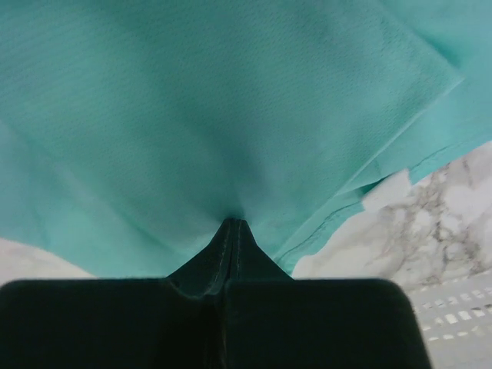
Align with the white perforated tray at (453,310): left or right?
right

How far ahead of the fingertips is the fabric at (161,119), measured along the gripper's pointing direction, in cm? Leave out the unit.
0.8

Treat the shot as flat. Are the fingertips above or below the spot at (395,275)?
Above

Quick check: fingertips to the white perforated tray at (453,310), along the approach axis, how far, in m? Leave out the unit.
0.013

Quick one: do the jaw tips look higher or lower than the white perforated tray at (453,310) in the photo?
Higher

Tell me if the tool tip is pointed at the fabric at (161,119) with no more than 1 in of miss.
No

